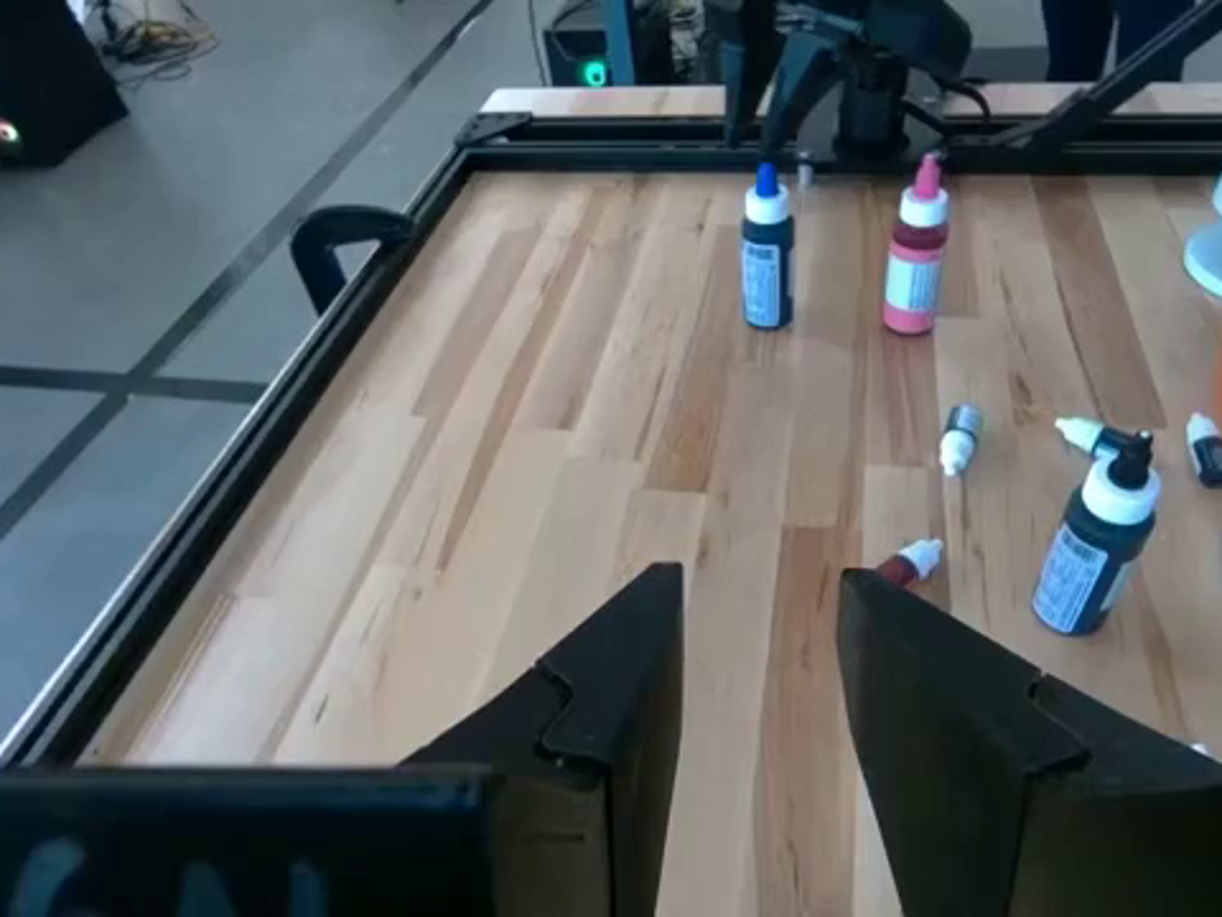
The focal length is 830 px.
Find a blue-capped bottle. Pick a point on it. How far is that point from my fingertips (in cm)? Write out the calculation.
Where the fingertips would meet: pixel (777, 611), depth ≈ 11.0 cm
Blue-capped bottle: pixel (765, 230), depth ≈ 51.3 cm
Ahead = object depth − fingertip depth = 51.3 − 11.0 = 40.3 cm
Right of the fingertips ≈ 3.0 cm
Down from the fingertips ≈ -16.6 cm
Distance = √(ahead² + right² + down²) = √(40.3² + 3.0² + (-16.6)²) = 43.7 cm
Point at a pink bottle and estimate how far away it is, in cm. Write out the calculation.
Pixel: (925, 205)
Edge pixels: (905, 333), (930, 154)
Apparent size = √((930 − 905)² + (333 − 154)²) = 181 px
Actual size ≈ 11.4 cm
Depth = focal length × actual size / apparent size = 830 × 11.4 / 181 = 52.3 cm
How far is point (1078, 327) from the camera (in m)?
0.55
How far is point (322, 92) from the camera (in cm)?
301.3
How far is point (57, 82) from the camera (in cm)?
279.9
